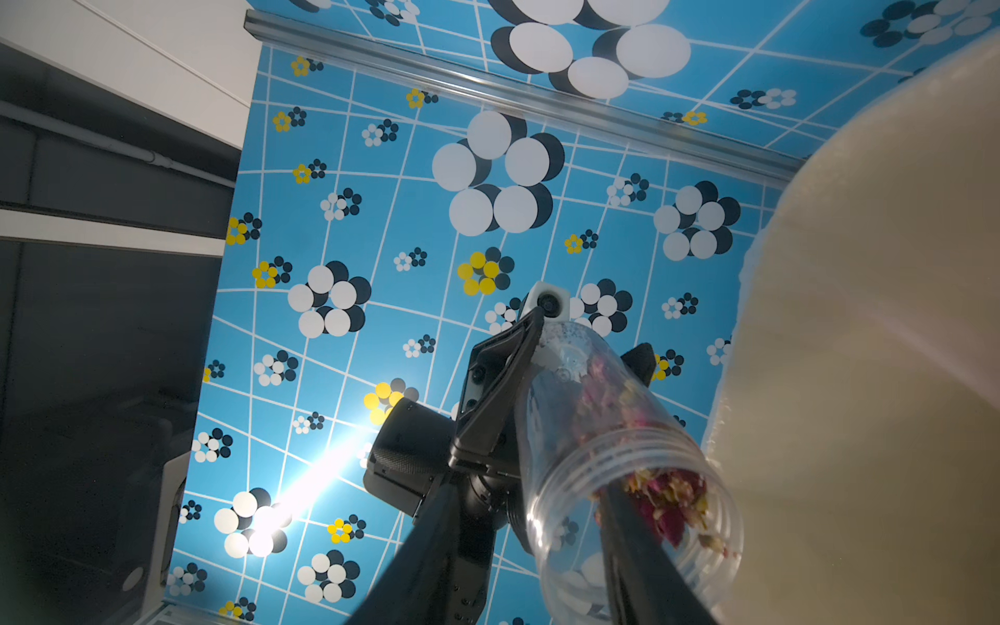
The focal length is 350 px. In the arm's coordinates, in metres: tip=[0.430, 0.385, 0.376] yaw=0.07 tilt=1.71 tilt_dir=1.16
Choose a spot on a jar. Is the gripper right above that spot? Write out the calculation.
Jar: pixel (607, 433)
Spot straight below the gripper: (701, 565)
Gap right in the image ≈ 0.022 m, ignoring height (the point only appears left of the landing spot because of the viewpoint)
Gap up in the image ≈ 0.012 m
Image right, in the arm's axes = (cos(yaw), sin(yaw)) = (cos(0.07), sin(0.07)) = (0.998, 0.070)
Image up, in the arm's axes = (-sin(yaw), cos(yaw)) = (-0.070, 0.998)
Move = gap right · image right + gap up · image up = 0.022 · (0.998, 0.070) + 0.012 · (-0.070, 0.998) = (0.021, 0.014) m
Goal = tip + move = (0.430, 0.385) + (0.021, 0.014) = (0.451, 0.399) m
Distance to move = √(0.021² + 0.014²) = 0.025 m
Lined up (within 0.02 m)? 0.025 ≥ 0.02, so no
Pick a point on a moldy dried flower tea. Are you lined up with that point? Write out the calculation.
Moldy dried flower tea: pixel (665, 498)
Spot straight below the gripper: (701, 565)
Gap right in the image ≈ 0.013 m, ignoring height (the point only appears left of the landing spot because of the viewpoint)
Gap up in the image ≈ 0.001 m
Image right, in the arm's axes = (cos(yaw), sin(yaw)) = (cos(0.07), sin(0.07)) = (0.998, 0.070)
Image up, in the arm's axes = (-sin(yaw), cos(yaw)) = (-0.070, 0.998)
Move = gap right · image right + gap up · image up = 0.013 · (0.998, 0.070) + 0.001 · (-0.070, 0.998) = (0.013, 0.002) m
Goal = tip + move = (0.430, 0.385) + (0.013, 0.002) = (0.443, 0.387) m
Distance to move = √(0.013² + 0.002²) = 0.013 m
Lined up (within 0.02 m)? 0.013 < 0.02, so yes
